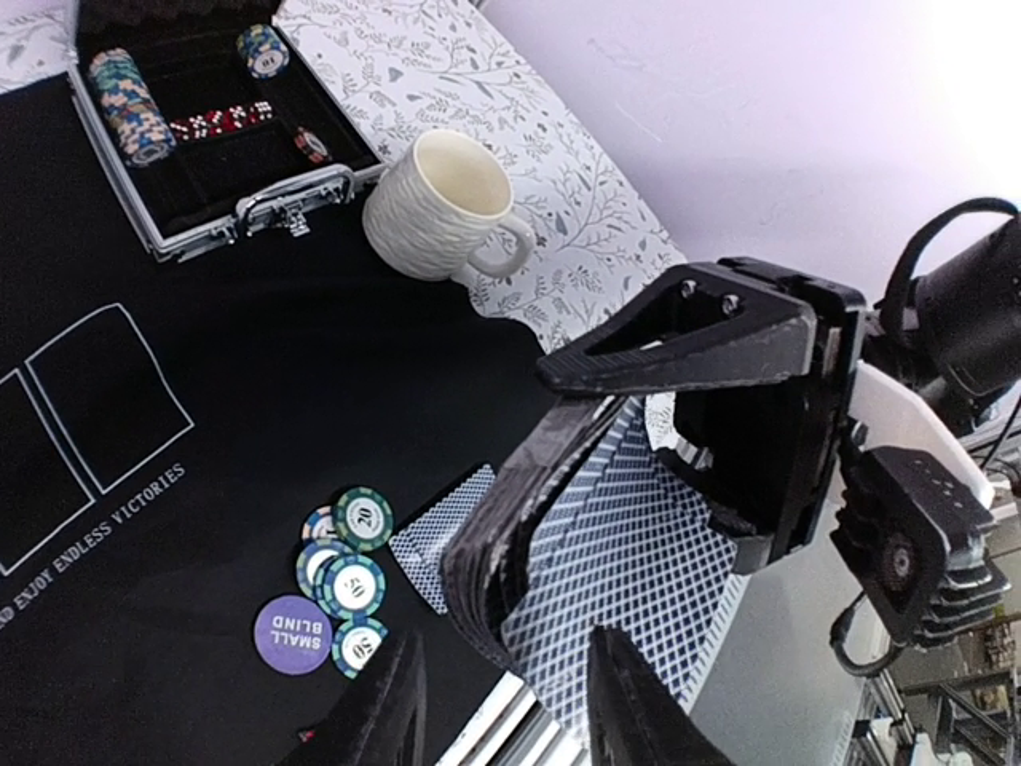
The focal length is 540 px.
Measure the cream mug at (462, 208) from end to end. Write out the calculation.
Real size: about 11.4 cm
Opposite edges: (403, 272), (501, 169)
Size in pixels = sqrt((501 - 403)^2 + (272 - 169)^2) = 142 px
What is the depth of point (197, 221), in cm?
30.0
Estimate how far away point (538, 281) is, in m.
0.519
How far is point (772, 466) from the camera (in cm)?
16.6
